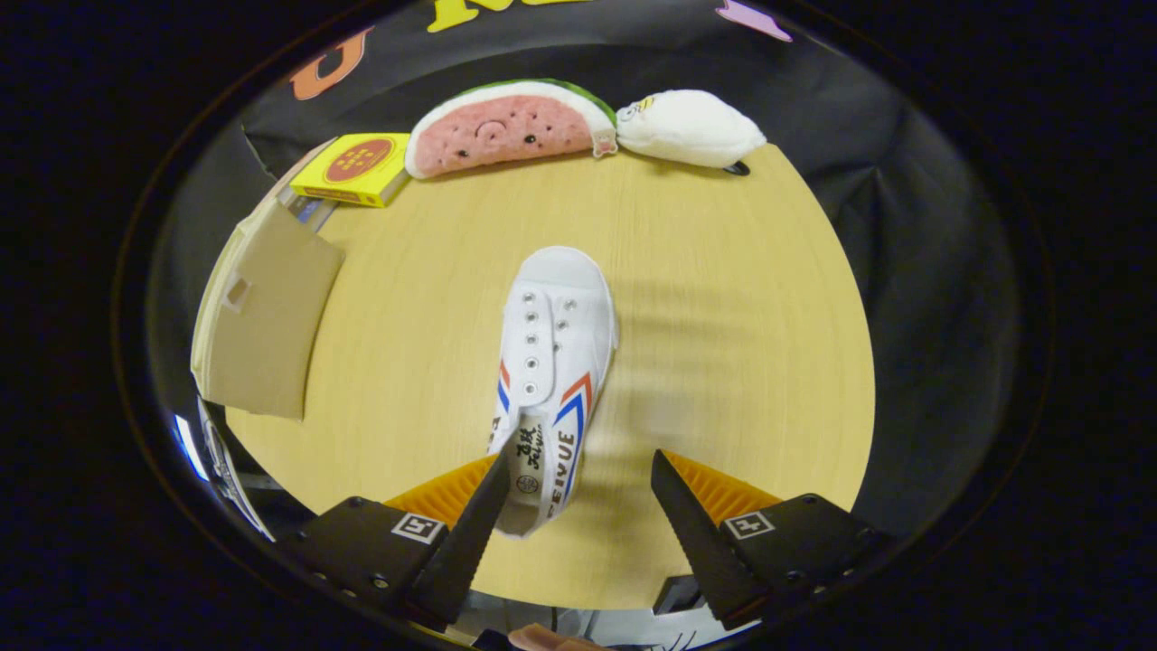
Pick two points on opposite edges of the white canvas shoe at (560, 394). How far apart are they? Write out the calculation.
Real size ≈ 6.5 cm
Opposite edges: (498, 387), (596, 398)
Size in the image = sqrt((596 - 498)^2 + (398 - 387)^2) = 99 px
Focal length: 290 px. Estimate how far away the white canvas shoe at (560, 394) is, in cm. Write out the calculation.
Depth = focal length * real size / size in the image = 290 * 6.5 / 99 = 19.0 cm
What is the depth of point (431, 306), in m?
0.261
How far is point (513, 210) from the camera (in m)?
0.299
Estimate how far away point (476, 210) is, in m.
0.305
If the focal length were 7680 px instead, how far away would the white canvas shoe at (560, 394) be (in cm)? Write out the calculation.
Depth = focal length * real size / size in the image = 7680 * 6.5 / 99 = 504.2 cm
